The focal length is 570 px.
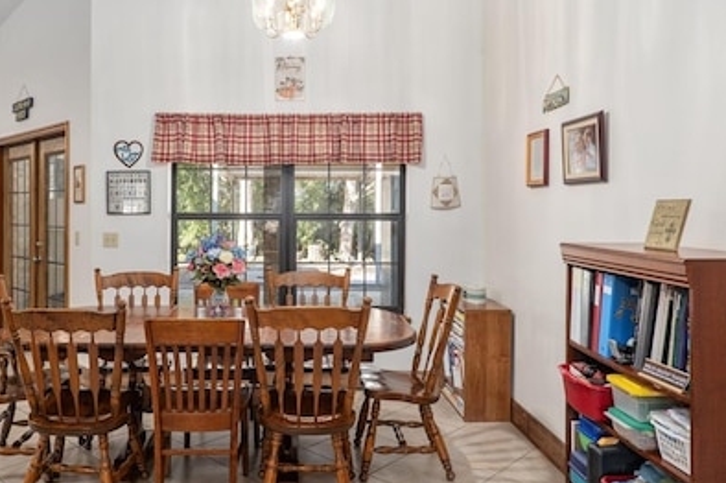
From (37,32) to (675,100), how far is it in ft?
15.6

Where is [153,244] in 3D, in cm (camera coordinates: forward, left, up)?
(408, 157, -2)

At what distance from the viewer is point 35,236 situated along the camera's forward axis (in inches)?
193

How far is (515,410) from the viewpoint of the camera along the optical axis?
11.6 feet

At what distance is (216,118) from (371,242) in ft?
4.82

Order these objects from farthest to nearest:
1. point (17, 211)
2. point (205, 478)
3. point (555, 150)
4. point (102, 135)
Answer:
point (17, 211), point (102, 135), point (555, 150), point (205, 478)

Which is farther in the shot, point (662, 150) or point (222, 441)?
point (222, 441)

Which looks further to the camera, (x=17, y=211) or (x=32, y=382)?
(x=17, y=211)

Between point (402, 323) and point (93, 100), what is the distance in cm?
284

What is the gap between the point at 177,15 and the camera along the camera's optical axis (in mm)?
3998

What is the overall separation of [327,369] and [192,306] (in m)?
0.83

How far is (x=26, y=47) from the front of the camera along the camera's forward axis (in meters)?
4.68

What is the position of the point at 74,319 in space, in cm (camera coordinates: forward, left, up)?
(197, 106, -29)

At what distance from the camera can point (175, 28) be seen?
4002 millimetres

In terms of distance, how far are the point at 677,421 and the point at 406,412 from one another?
2.18 metres

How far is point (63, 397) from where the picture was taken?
2.32m

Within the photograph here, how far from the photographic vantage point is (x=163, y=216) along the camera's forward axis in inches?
160

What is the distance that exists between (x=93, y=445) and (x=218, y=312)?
3.28 ft

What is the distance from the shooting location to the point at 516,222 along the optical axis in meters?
3.65

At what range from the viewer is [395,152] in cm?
417

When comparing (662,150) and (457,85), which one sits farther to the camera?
(457,85)

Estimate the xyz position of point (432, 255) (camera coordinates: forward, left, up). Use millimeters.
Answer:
(4297, -488, -99)

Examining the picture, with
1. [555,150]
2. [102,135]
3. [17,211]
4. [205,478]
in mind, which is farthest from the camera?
[17,211]
